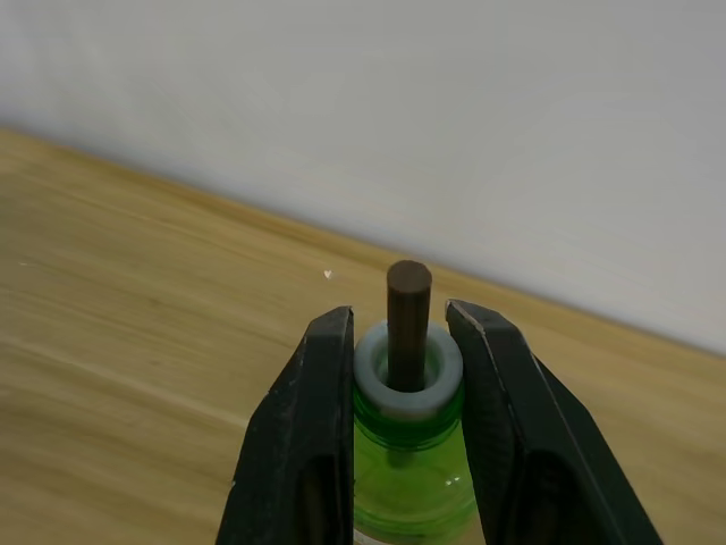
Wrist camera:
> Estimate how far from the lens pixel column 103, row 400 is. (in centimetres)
18.7 cm
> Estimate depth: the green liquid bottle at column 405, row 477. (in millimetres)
91 mm
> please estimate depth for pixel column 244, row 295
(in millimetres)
229 mm
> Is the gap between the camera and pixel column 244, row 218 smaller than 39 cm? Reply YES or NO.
YES
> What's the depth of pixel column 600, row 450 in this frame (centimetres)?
6.2 cm
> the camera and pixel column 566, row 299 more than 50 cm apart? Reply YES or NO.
NO
